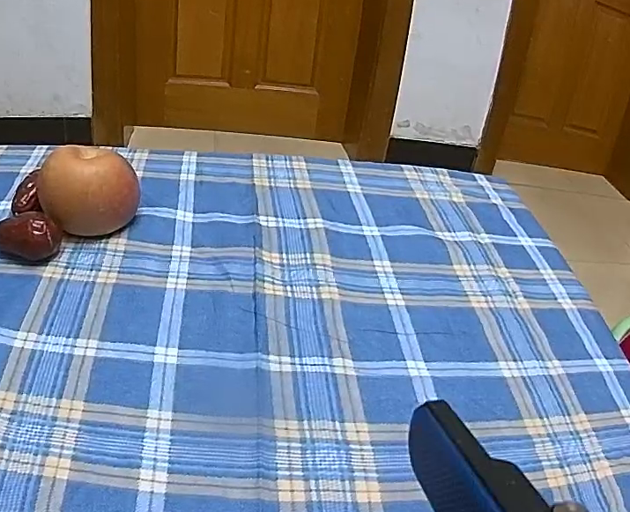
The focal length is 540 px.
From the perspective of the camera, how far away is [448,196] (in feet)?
1.70

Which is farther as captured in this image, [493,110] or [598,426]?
[493,110]

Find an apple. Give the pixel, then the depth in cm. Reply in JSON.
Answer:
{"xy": [90, 190], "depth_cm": 35.0}

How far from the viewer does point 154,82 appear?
1.79 metres

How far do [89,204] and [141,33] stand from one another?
157.3 centimetres

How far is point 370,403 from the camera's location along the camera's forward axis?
0.977 feet

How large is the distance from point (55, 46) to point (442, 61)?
48.64 inches

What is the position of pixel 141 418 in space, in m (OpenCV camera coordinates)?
(-0.087, 0.084, 0.260)

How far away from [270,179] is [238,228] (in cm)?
9.1

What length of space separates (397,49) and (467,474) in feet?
5.60

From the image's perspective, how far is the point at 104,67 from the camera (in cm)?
153.2

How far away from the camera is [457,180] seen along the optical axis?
55.2 centimetres

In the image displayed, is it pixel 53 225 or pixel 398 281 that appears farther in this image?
pixel 398 281

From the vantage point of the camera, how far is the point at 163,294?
1.119 ft

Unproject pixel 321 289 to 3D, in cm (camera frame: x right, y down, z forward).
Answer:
(0.4, 2.3, 37.2)

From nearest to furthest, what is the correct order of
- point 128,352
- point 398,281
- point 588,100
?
point 128,352
point 398,281
point 588,100

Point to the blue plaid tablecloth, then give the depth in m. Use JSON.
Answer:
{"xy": [211, 331], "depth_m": 0.322}

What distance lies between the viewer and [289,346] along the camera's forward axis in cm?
32.3

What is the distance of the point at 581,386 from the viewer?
33.3cm
